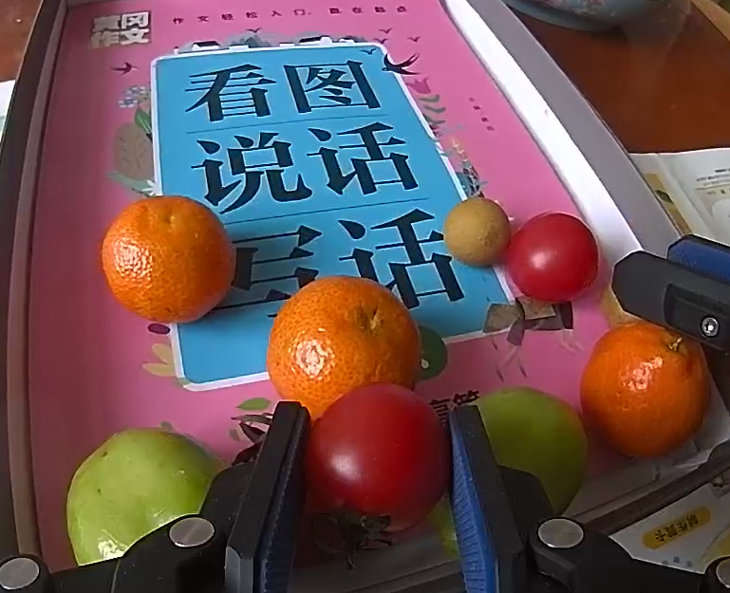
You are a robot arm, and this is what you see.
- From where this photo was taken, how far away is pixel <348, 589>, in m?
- approximately 0.141 m
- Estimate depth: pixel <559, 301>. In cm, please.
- approximately 19.4 cm
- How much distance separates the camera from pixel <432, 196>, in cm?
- approximately 22.1 cm
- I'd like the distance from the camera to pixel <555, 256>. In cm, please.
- approximately 18.5 cm
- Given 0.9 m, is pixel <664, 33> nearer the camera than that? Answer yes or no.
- yes
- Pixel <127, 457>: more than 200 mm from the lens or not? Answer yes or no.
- no
